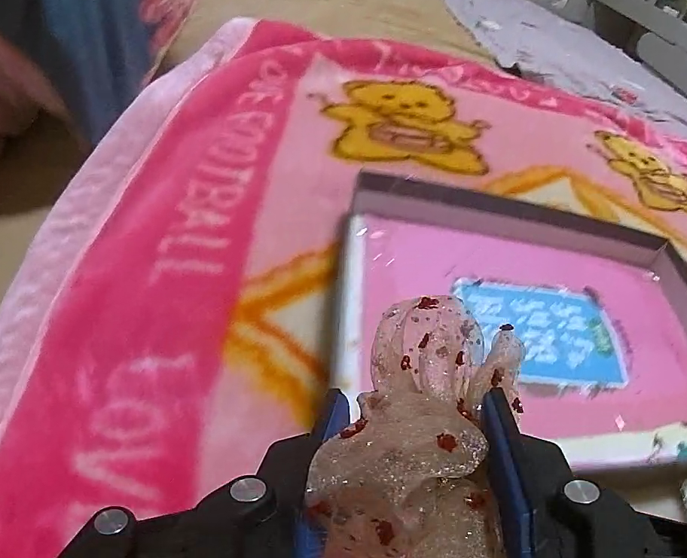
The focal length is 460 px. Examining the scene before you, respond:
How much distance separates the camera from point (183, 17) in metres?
0.398

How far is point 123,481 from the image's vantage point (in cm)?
19.2

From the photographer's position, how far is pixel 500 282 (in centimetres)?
33.0

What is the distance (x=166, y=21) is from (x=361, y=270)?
1.024 ft

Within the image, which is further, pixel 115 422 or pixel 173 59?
pixel 173 59

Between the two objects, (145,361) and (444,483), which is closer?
(444,483)

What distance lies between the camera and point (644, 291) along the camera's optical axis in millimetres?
353

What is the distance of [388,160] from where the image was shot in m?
0.424

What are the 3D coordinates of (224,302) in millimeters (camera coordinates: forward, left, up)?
(283, 75, -14)

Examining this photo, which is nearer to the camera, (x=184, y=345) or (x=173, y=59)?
(x=184, y=345)

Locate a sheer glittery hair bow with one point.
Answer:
(425, 453)

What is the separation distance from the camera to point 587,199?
451mm

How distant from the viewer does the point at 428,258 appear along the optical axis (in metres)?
0.338

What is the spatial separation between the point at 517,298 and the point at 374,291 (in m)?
0.105

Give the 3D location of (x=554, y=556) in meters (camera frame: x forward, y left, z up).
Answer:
(0.058, -0.032, -0.044)

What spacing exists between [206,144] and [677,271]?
0.445 m

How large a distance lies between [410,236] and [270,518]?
0.296 m

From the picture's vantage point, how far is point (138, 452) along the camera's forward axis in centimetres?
20.5
